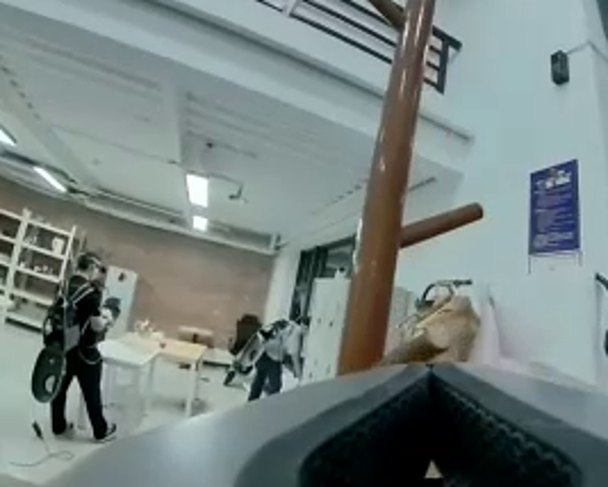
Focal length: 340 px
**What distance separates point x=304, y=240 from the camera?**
5.90 m

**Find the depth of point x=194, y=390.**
4.51 m

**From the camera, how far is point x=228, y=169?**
3.93 m

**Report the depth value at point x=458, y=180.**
2.15 m

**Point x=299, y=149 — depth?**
3.05 m

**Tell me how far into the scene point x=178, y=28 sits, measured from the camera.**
1.69 m

